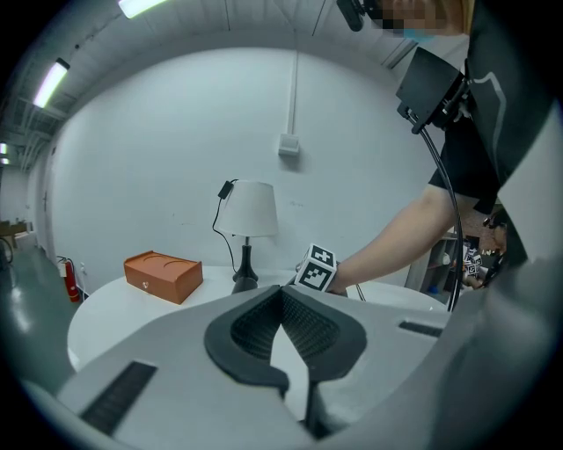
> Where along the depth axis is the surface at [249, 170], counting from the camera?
22.0 in
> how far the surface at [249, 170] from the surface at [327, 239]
19.5 in
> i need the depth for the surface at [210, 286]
15.8 in
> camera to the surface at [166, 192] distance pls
20.4 in
